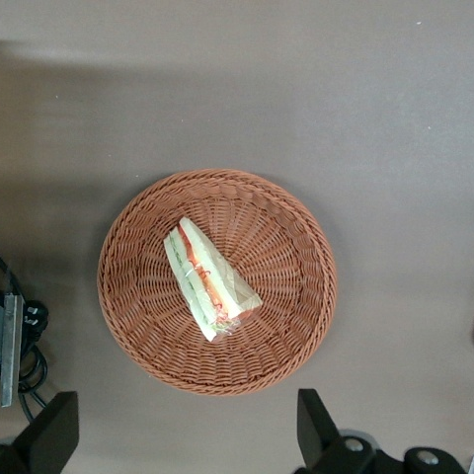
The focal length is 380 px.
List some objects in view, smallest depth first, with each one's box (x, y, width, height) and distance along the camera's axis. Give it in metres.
1. wrapped sandwich: [164, 217, 99, 125]; 0.406 m
2. brown wicker basket: [98, 170, 239, 225]; 0.491 m

